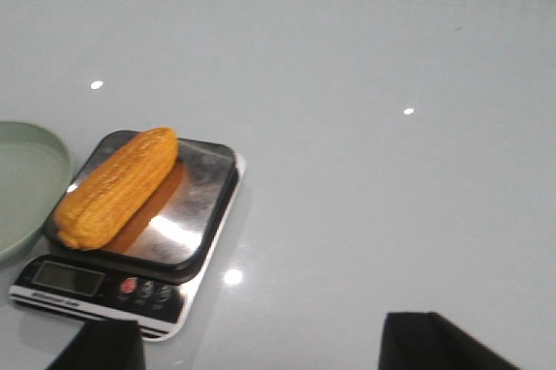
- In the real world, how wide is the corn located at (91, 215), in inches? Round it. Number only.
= 2
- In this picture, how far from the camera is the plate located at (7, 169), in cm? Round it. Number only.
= 49
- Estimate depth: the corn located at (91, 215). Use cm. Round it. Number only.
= 35
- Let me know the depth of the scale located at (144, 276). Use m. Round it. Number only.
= 0.38
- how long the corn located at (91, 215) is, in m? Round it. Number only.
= 0.13
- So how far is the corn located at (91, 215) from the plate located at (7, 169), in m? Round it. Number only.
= 0.19
